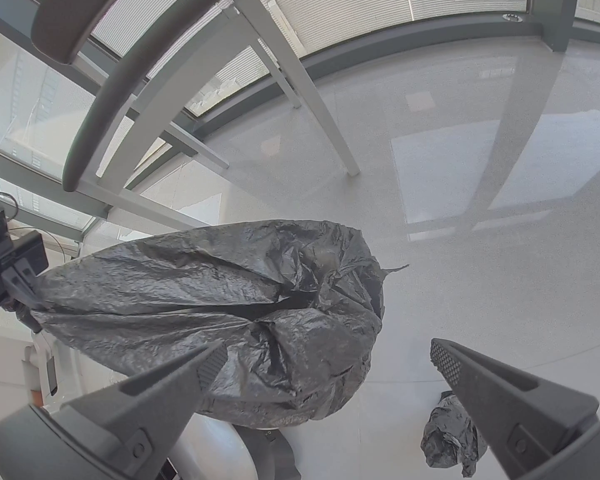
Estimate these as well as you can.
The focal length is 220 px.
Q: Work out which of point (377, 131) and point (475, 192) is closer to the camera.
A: Point (475, 192), by the look of it.
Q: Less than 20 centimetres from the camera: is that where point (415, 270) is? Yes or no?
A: no
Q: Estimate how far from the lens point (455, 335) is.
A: Roughly 29.6 centimetres.
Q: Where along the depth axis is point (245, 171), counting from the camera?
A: 68.1 centimetres from the camera.
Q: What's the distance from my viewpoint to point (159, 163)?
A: Its depth is about 105.3 centimetres.
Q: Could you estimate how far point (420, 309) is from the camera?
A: It's roughly 34.0 centimetres from the lens.
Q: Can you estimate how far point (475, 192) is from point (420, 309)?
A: Estimated: 25.5 centimetres.
